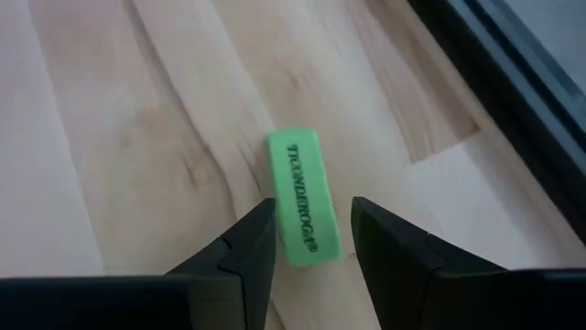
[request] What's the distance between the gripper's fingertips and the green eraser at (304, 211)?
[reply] 9 mm
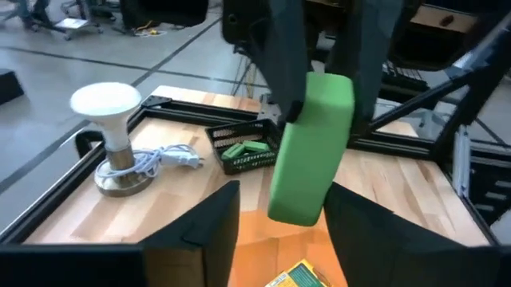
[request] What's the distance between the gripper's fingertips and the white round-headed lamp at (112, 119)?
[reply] 349 mm
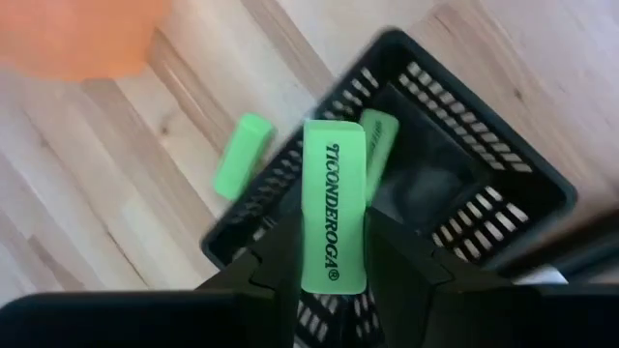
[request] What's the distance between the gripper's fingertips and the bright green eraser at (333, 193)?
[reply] 14 mm
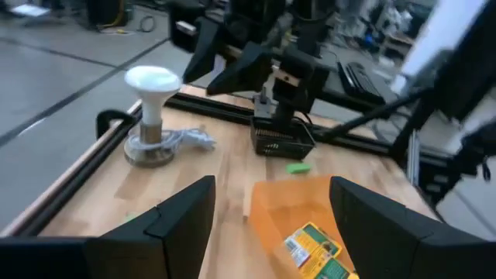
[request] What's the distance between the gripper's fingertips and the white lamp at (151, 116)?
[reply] 402 mm
